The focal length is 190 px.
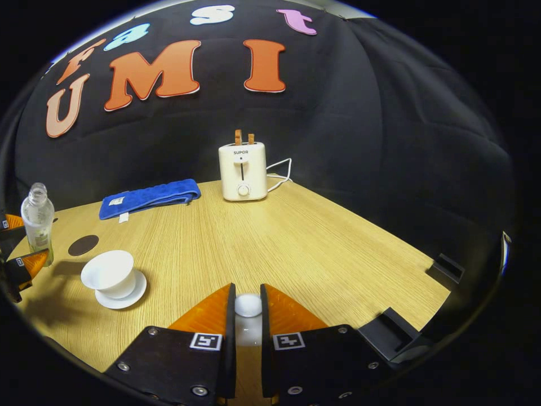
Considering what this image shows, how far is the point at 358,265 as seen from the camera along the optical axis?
234 millimetres

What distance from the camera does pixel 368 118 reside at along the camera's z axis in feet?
1.998

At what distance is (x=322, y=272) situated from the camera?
0.742ft

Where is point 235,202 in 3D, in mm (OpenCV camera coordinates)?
(-97, -1, 499)

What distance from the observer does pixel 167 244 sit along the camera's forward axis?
28.3cm

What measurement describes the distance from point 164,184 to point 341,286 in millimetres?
638

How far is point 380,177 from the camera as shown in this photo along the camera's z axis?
674 mm

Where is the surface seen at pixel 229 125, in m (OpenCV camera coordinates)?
(-0.147, -0.337, 0.615)

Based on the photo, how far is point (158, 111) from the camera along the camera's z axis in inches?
18.34

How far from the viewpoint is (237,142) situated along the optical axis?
0.528 metres

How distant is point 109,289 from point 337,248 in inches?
13.06

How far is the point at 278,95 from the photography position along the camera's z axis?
24.34 inches

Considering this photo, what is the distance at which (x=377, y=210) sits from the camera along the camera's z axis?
2.368 ft

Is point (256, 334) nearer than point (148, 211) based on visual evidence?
Yes

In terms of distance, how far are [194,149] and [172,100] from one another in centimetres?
23.8

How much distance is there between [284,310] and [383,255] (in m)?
0.241

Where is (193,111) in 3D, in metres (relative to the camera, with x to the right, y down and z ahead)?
(-0.265, -0.380, 0.528)

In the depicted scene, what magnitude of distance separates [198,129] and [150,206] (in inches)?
14.08

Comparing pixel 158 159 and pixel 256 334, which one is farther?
pixel 158 159

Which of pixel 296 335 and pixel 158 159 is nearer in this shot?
pixel 296 335

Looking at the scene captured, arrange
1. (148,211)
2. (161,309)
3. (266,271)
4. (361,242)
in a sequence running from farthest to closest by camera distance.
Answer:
(148,211) > (361,242) > (266,271) > (161,309)

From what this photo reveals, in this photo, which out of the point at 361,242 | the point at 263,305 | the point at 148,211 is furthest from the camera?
the point at 148,211

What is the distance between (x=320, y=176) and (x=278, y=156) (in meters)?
0.216
